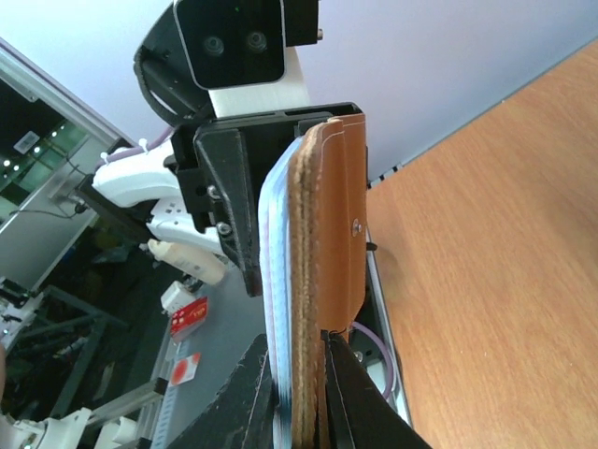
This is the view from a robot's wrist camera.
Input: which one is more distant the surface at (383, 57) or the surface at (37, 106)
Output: surface at (37, 106)
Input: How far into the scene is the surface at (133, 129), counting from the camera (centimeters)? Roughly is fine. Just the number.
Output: 69
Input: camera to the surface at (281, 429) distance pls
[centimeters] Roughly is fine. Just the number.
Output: 8
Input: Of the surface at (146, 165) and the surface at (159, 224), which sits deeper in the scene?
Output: surface at (159, 224)
